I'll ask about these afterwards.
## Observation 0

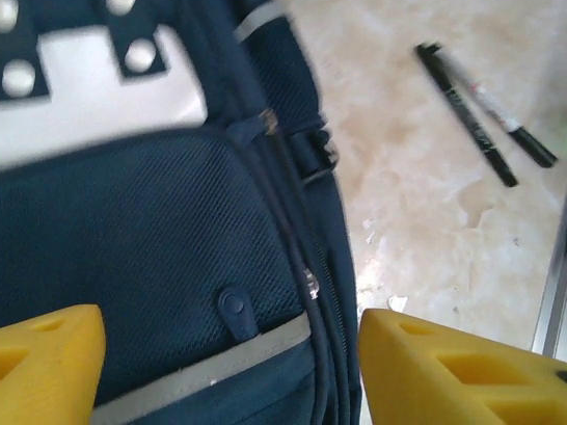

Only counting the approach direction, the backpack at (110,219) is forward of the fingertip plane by 83 millimeters.
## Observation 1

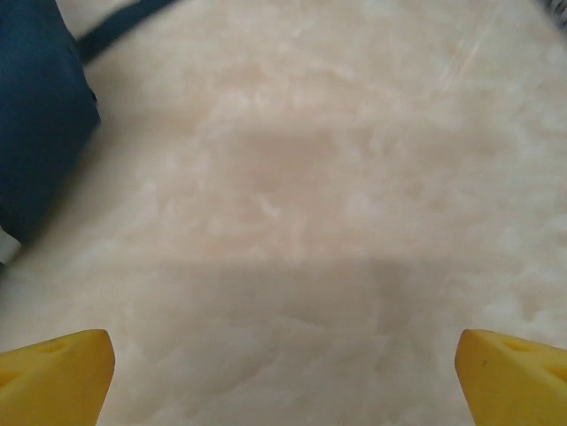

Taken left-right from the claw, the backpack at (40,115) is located 105 millimeters left.
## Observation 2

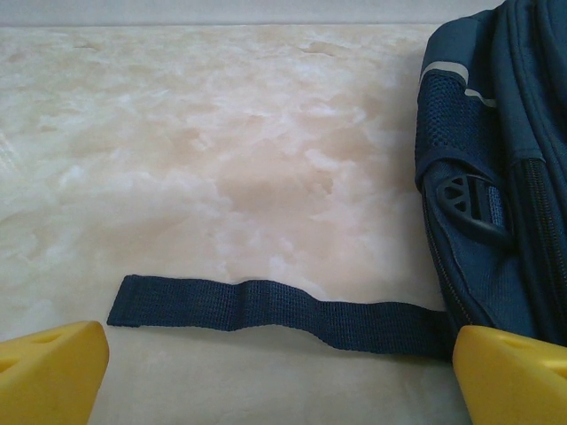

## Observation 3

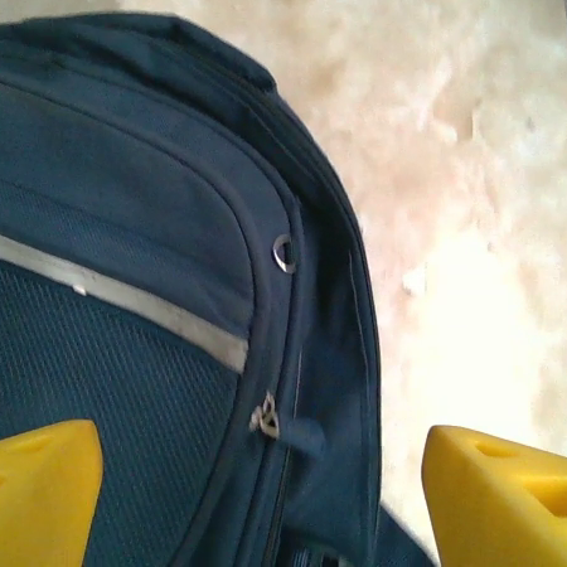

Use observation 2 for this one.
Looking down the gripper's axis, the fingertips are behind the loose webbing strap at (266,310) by 51 millimeters.
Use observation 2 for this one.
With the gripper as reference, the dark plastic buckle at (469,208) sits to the right.
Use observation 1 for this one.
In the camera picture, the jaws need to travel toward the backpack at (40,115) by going up.
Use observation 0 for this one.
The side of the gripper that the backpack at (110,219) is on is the left.
